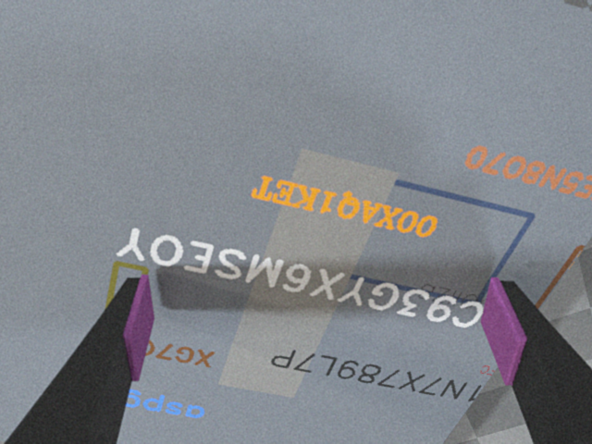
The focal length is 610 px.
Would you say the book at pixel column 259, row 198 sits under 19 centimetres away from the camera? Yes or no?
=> Yes
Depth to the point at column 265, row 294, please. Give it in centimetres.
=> Roughly 16.2 centimetres.
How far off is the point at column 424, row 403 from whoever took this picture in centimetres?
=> Somewhere near 19.1 centimetres.
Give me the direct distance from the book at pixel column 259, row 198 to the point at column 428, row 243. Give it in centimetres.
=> Roughly 4.5 centimetres in a straight line.
